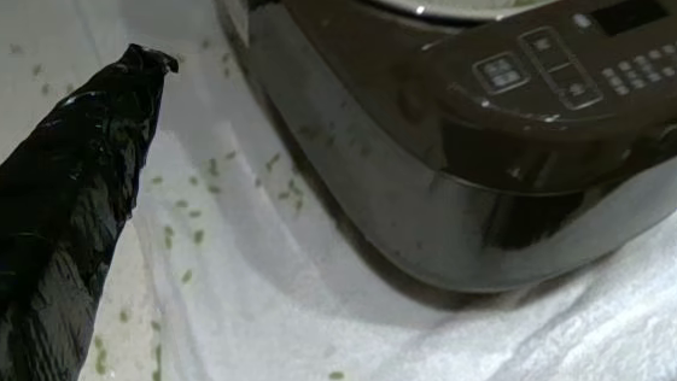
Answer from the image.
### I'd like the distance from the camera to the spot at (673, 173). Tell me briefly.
42.4 centimeters.

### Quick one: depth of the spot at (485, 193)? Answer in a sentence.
The depth is 38.0 centimeters.

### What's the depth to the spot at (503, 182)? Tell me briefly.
Maybe 37.0 centimeters.

